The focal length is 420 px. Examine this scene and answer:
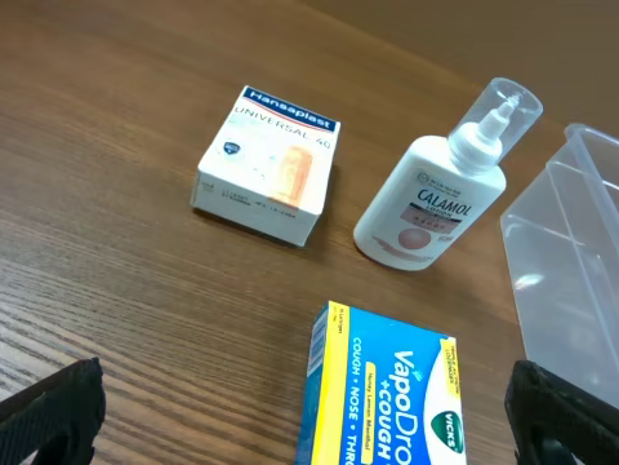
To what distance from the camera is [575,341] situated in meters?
0.254

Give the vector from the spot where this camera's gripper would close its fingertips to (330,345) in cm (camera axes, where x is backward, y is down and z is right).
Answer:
(-12.1, 2.4, 1.2)

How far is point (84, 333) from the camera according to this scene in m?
0.206

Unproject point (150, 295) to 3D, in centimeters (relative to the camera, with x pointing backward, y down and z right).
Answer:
(-23.0, 3.5, -8.8)

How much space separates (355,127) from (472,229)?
14.5cm

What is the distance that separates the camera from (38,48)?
32.8 cm

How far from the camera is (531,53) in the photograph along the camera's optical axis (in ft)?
1.767

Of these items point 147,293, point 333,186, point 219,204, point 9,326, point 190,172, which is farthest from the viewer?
point 333,186

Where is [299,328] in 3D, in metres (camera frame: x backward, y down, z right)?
(-0.248, 0.057, -0.006)

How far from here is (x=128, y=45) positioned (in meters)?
0.368

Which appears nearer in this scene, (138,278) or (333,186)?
(138,278)

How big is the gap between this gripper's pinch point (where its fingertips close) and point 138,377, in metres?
0.140

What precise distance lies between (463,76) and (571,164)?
1.040ft

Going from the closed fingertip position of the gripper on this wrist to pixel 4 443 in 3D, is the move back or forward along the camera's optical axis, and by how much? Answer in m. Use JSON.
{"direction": "back", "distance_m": 0.030}

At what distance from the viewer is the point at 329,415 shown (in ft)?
0.629

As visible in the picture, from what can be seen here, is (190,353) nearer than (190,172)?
Yes

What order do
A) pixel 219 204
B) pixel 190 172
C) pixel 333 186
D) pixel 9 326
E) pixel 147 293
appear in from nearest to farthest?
pixel 9 326, pixel 147 293, pixel 219 204, pixel 190 172, pixel 333 186

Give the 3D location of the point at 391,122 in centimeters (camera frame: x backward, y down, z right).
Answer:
(-43.4, -11.4, 8.5)

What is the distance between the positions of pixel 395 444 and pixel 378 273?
4.98 inches

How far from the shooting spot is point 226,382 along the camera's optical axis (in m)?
0.214

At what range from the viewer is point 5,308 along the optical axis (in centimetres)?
20.2

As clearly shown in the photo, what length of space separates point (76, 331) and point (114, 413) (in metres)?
0.046

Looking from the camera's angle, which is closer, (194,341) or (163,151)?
(194,341)

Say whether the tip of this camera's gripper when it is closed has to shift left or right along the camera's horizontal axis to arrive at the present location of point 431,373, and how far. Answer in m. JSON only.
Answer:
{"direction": "right", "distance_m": 0.066}

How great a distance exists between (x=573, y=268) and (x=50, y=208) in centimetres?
32.9

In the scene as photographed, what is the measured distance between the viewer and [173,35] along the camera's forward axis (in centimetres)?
40.3

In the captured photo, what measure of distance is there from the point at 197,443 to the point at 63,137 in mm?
216
